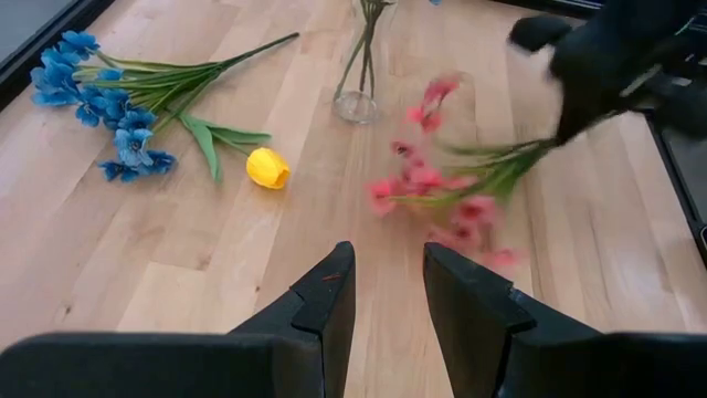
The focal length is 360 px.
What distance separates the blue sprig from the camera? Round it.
approximately 33cm
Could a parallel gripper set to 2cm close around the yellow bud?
no
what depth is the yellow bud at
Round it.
approximately 32cm
